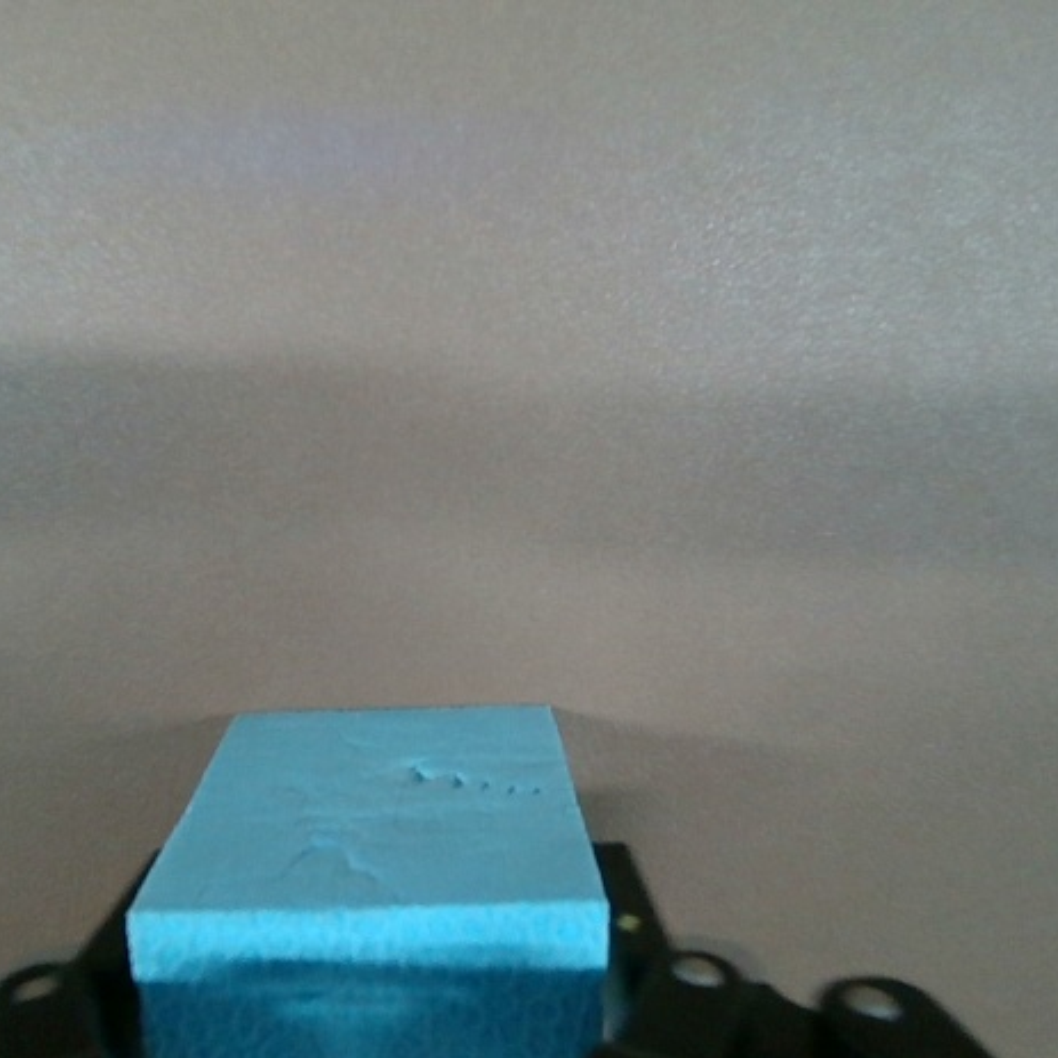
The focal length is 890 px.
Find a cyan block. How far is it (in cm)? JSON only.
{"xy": [369, 915], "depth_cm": 10.9}
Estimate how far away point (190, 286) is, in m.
0.15
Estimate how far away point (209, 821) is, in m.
0.13
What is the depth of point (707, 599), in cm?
16.2
